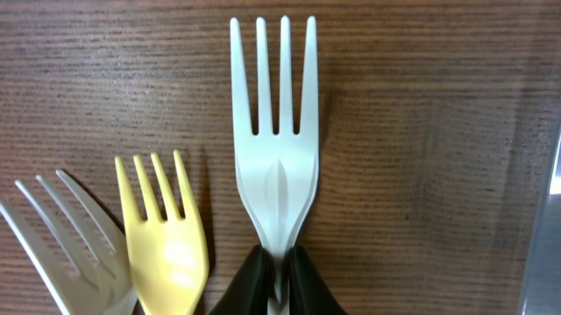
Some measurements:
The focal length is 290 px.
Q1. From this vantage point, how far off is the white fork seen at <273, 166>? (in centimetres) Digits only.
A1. 8.7

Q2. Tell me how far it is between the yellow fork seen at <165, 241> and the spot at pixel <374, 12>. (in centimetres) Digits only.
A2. 9.8

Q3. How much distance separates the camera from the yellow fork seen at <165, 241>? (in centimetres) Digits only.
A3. 9.2

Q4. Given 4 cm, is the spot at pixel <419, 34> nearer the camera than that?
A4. No.

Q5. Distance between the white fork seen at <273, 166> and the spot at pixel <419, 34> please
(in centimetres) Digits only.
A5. 6.1

